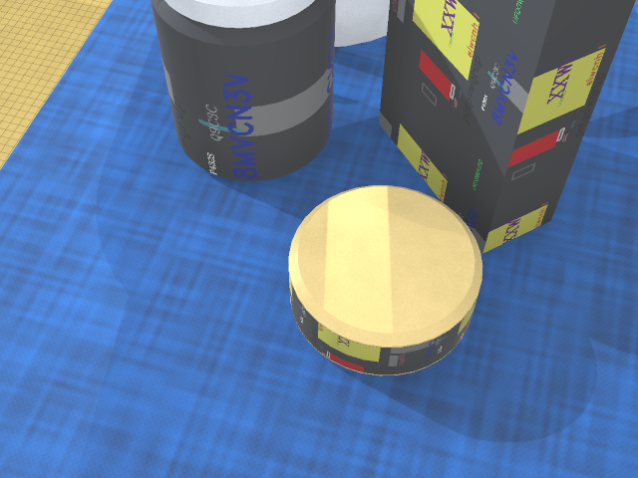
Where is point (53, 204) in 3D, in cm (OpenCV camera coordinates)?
(-13.4, -1.7, 42.9)

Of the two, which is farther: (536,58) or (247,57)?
(247,57)

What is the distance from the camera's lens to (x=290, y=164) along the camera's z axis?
0.428m

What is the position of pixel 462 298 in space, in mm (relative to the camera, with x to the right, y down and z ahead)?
(60, 25, 358)

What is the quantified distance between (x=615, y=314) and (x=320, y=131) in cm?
16.7

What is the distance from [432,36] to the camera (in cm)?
37.2

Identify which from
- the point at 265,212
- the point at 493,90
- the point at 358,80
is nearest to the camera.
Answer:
the point at 493,90

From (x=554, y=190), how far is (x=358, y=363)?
126 millimetres

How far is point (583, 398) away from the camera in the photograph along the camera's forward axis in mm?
369

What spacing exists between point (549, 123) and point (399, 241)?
0.264 ft

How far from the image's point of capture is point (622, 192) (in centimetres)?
43.5

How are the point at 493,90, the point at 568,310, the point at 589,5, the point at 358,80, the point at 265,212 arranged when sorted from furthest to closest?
the point at 358,80 > the point at 265,212 > the point at 568,310 > the point at 493,90 > the point at 589,5

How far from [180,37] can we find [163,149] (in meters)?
0.097

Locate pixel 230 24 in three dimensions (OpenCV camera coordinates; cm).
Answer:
(-3.7, -8.9, 35.2)

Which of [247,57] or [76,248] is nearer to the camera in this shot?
[247,57]

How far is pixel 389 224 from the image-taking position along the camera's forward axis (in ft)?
1.245

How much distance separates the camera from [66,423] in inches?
14.23

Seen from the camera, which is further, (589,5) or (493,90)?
(493,90)

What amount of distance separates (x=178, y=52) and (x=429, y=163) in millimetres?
135

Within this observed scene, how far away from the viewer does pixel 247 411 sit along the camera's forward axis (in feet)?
1.198

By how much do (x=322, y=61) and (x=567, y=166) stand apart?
0.122m

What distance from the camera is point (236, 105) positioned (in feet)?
1.268

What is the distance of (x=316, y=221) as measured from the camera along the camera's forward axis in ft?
1.248
